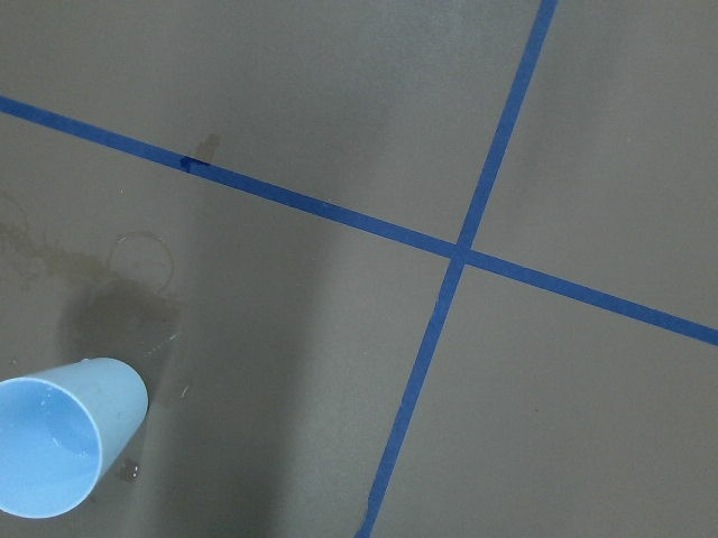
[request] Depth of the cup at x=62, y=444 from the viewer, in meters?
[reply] about 0.332m
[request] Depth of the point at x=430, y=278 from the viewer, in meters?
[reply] about 0.342m
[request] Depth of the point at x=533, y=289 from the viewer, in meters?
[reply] about 0.341m
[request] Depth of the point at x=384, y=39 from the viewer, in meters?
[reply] about 0.329m
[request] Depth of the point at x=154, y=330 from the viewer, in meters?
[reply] about 0.349m
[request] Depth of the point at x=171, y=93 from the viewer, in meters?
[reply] about 0.335m
